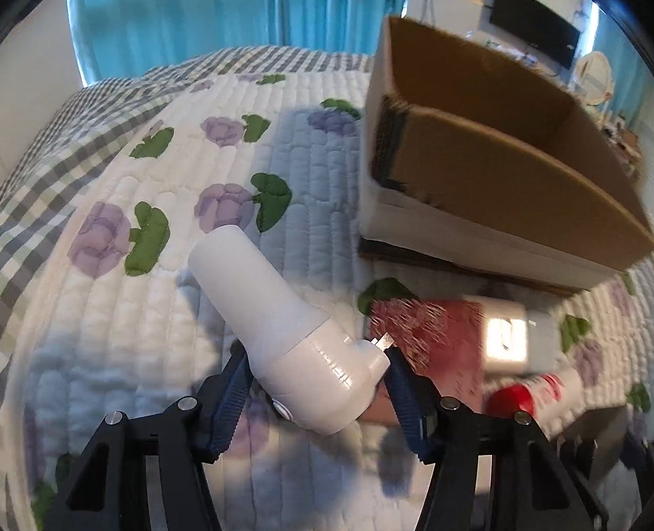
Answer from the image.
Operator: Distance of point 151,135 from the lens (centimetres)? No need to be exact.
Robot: 16 centimetres
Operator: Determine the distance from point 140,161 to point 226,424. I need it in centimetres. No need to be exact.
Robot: 17 centimetres
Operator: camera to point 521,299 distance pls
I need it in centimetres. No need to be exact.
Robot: 16 centimetres
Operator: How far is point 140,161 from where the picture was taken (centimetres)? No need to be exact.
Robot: 14 centimetres
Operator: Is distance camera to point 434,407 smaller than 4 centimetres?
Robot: No
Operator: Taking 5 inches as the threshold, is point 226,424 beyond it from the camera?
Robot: No
